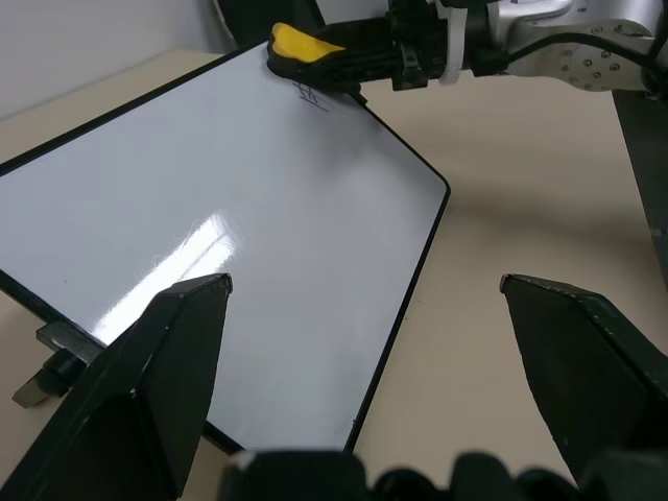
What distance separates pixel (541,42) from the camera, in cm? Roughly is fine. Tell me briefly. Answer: Pixel (541,42) appears at a camera distance of 27 cm.
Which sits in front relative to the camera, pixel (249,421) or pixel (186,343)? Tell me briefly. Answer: Of pixel (249,421) and pixel (186,343), the shallower in depth is pixel (186,343).
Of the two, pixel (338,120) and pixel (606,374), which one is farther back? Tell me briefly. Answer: When pixel (338,120) and pixel (606,374) are compared by camera distance, the farther is pixel (338,120).
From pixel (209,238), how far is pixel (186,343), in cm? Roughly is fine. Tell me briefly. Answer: The direct distance between pixel (209,238) and pixel (186,343) works out to 14 cm.
